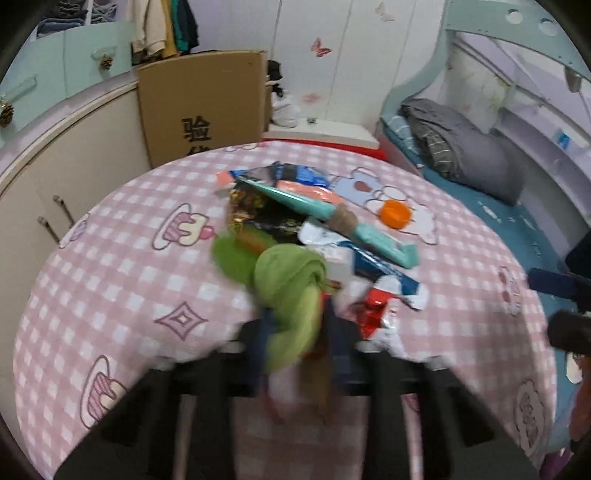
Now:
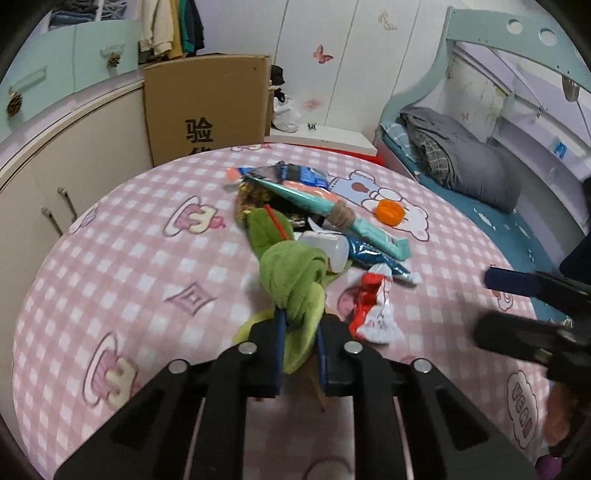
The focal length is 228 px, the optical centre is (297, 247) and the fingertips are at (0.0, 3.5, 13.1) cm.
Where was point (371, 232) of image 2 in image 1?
[375, 237]
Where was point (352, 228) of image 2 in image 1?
[355, 235]
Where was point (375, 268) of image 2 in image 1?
[382, 282]
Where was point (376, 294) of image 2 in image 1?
[381, 315]
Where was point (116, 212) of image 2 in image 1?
[105, 224]
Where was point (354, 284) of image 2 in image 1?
[359, 299]
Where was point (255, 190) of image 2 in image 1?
[248, 196]
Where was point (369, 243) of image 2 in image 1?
[373, 250]
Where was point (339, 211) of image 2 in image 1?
[340, 216]
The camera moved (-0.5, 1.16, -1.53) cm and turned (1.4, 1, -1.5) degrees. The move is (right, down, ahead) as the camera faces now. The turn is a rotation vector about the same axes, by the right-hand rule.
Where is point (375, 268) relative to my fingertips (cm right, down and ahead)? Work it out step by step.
Match in image 1: (382, 282)
Lens distortion: small
Corrected for the turn = (382, 282) rotated by (-1.4, -1, 1.5) degrees = (377, 290)
Parallax in y = 290 - 268 = 22 px
Pixels from centre = 290 - 247 = 43 px
Depth = (focal length · move down - pixels from centre · move ahead) / parallax = (228 · 1.16 - 43 · (-1.53)) / 22 = (264.48 - (-65.79)) / 22 = 330.27 / 22 = 15.0 cm
Right of the camera ≈ 5.4 cm
Down from the camera ≈ 1.5 cm
From the fingertips = (right, down, depth) - fingertips = (5.4, 1.5, 15.0) - (0.0, 3.5, 13.1) = (5.4, -2.0, 1.9) cm
Between the fingers? no
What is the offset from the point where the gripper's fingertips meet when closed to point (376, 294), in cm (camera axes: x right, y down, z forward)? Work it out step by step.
Match in image 1: (381, 315)
Lens distortion: too large to triangulate
Depth ≈ 13.6 cm
Right of the camera ≈ 5.0 cm
Down from the camera ≈ 3.0 cm
From the fingertips = (right, down, depth) - fingertips = (5.0, 3.0, 13.6) - (0.0, 3.5, 13.1) = (5.0, -0.5, 0.5) cm
Between the fingers? no
